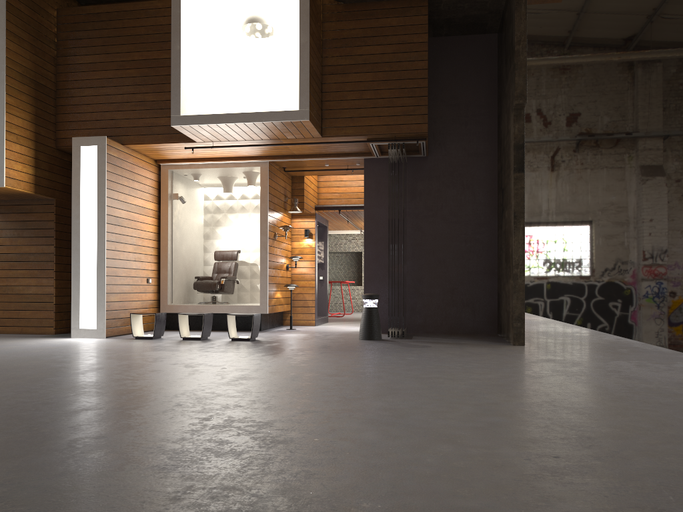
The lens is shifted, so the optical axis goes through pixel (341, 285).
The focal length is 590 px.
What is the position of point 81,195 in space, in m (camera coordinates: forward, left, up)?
(9.06, 4.00, 1.38)

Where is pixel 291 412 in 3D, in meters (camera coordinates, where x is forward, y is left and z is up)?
(3.62, 0.30, -0.78)

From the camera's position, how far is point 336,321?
1377cm

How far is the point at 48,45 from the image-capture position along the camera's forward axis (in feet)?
31.1

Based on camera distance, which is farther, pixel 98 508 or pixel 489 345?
pixel 489 345

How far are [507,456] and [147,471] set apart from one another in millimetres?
1572

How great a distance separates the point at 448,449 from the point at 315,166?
888 centimetres

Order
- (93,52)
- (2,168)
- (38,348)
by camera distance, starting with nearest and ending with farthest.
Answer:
(38,348) → (2,168) → (93,52)

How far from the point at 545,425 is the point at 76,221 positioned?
26.2 feet

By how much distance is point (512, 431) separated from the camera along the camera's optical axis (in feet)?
10.3

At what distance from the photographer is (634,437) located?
3.03 meters

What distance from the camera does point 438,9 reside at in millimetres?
9115

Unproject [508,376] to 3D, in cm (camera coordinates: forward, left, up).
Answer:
(514, -145, -79)

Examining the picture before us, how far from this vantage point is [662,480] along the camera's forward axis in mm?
2338

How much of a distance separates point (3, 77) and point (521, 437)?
29.1ft

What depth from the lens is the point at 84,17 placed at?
31.5 ft

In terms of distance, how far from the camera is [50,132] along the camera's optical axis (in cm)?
953

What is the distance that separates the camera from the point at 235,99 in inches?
394

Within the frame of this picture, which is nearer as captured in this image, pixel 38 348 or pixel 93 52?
pixel 38 348

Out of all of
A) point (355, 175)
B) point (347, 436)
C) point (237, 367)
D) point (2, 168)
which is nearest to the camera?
point (347, 436)

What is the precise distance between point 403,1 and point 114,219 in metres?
5.51

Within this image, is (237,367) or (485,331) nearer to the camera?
(237,367)

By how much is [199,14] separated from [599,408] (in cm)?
813
